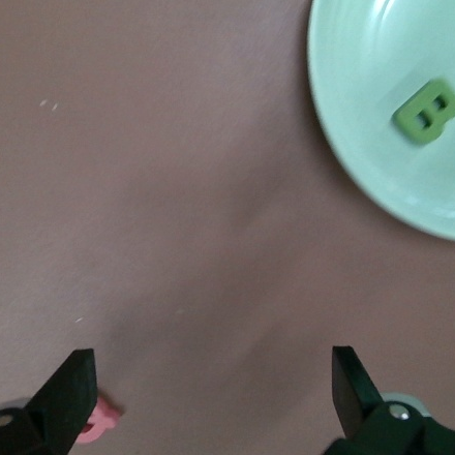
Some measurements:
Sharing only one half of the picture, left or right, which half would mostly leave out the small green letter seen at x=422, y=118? left
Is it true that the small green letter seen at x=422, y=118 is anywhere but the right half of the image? no
